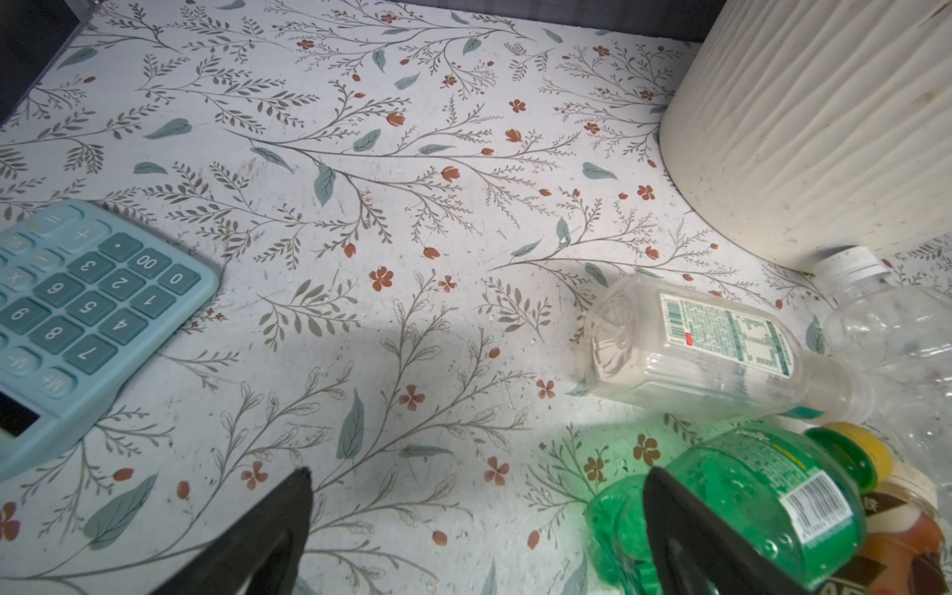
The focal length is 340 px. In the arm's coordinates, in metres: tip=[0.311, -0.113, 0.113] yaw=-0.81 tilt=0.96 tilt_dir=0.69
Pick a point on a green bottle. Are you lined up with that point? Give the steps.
Green bottle: at (785, 484)
Spot straight below the gripper: (454, 491)
Error right in the picture ≈ 0.141 m
Error up in the picture ≈ 0.001 m
Picture right, in the arm's axes = (cos(yaw), sin(yaw)) = (cos(-0.81), sin(-0.81)) = (0.689, -0.724)
Picture up, in the arm's axes = (-sin(yaw), cos(yaw)) = (0.724, 0.689)
Move = error right · picture right + error up · picture up = 0.141 · (0.689, -0.724) + 0.001 · (0.724, 0.689) = (0.098, -0.101) m
New position = tip + move = (0.311, -0.113) + (0.098, -0.101) = (0.409, -0.214) m
Distance to move = √(0.098² + (-0.101)²) = 0.141 m
Lined up (within 0.02 m)? 0.141 ≥ 0.02, so no
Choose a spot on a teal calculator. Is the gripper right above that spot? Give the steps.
Teal calculator: at (100, 290)
Spot straight below the gripper: (454, 491)
Error right in the picture ≈ -0.201 m
Error up in the picture ≈ 0.093 m
Picture right, in the arm's axes = (cos(yaw), sin(yaw)) = (cos(-0.81), sin(-0.81)) = (0.689, -0.724)
Picture up, in the arm's axes = (-sin(yaw), cos(yaw)) = (0.724, 0.689)
Move = error right · picture right + error up · picture up = -0.201 · (0.689, -0.724) + 0.093 · (0.724, 0.689) = (-0.071, 0.210) m
New position = tip + move = (0.311, -0.113) + (-0.071, 0.210) = (0.240, 0.097) m
Distance to move = √((-0.071)² + 0.210²) = 0.222 m
Lined up (within 0.02 m)? 0.222 ≥ 0.02, so no
